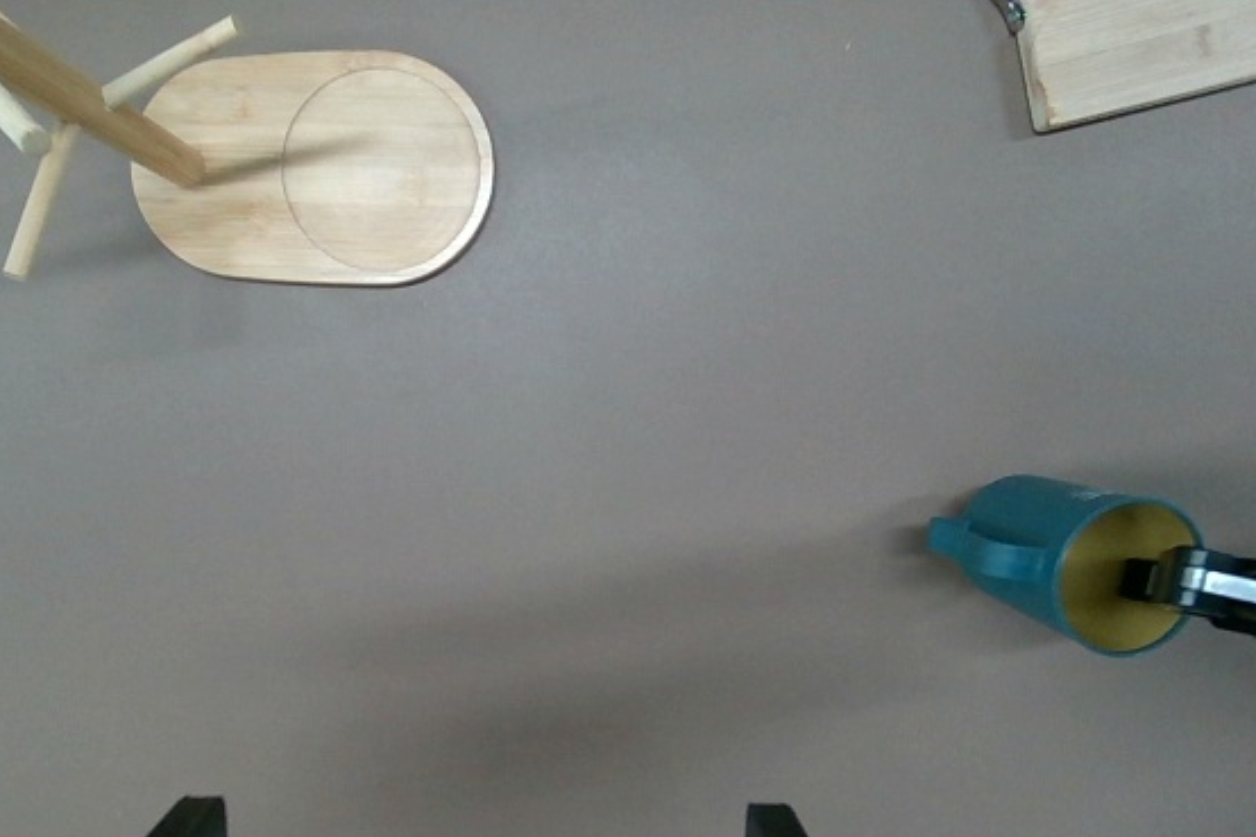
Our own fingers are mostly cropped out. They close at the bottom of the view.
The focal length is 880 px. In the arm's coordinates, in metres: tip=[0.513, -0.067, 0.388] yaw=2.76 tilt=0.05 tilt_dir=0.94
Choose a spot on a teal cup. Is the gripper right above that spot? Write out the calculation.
Teal cup: pixel (1044, 543)
Spot straight below the gripper: (536, 497)
Error right in the picture ≈ 0.270 m
Error up in the picture ≈ -0.015 m
Picture right, in the arm's axes = (cos(yaw), sin(yaw)) = (cos(2.76), sin(2.76)) = (-0.928, 0.372)
Picture up, in the arm's axes = (-sin(yaw), cos(yaw)) = (-0.372, -0.928)
Move = error right · picture right + error up · picture up = 0.270 · (-0.928, 0.372) + (-0.015) · (-0.372, -0.928) = (-0.245, 0.114) m
Goal = tip + move = (0.513, -0.067) + (-0.245, 0.114) = (0.268, 0.047) m
Distance to move = √((-0.245)² + 0.114²) = 0.270 m
Lined up (within 0.02 m)? 0.270 ≥ 0.02, so no
